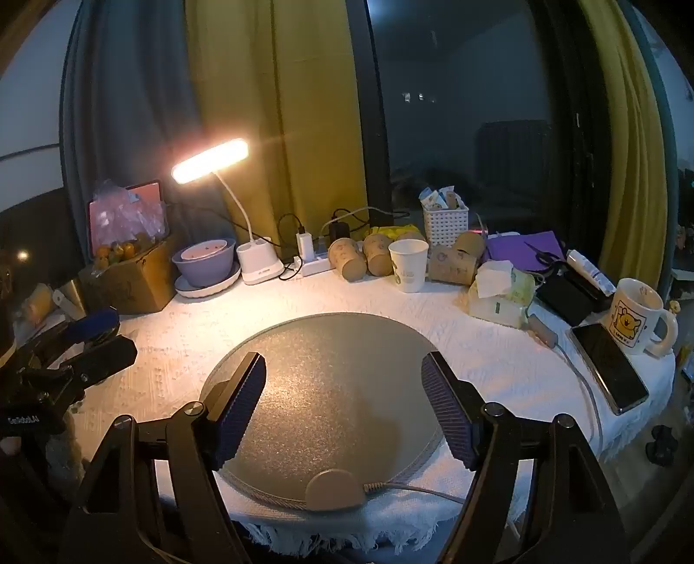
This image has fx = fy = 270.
If something is placed just right of the white paper cup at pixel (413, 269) in the picture, is it on the side of the white paper cup that faces the desk lamp?
Options: no | yes
Answer: no
If a divider were set up midway between the white paper cup and the desk lamp, which compartment would the white paper cup end up in, from the camera's view: left or right?
Options: right | left
Answer: right
Should the camera pan right to bring the cardboard box at pixel (138, 284) to the centre of the shot?
Options: yes | no
Answer: no
